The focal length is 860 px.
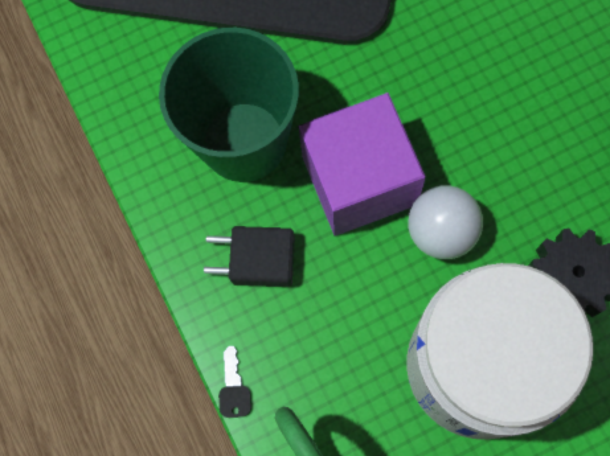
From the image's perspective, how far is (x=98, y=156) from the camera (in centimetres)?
54.0

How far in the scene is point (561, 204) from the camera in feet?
1.699

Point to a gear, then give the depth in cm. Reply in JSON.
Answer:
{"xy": [585, 267], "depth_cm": 48.8}

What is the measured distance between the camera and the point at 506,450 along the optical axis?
0.480m

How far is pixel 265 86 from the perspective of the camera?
0.514 m

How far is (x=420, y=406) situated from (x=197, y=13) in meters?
0.282

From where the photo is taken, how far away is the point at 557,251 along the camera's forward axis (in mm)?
492

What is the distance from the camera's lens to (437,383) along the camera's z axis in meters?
0.405

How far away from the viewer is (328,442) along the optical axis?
19.13 inches

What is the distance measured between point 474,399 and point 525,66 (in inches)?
9.57

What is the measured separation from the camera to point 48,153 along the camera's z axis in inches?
47.16

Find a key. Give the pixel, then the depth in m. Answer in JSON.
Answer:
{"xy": [233, 389], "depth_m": 0.493}

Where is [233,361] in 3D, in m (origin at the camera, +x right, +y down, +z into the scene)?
(-0.042, 0.078, 0.498)

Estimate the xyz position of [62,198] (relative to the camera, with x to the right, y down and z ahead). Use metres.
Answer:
(-0.333, -0.040, 1.179)

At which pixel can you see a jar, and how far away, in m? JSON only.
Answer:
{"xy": [499, 352], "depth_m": 0.399}
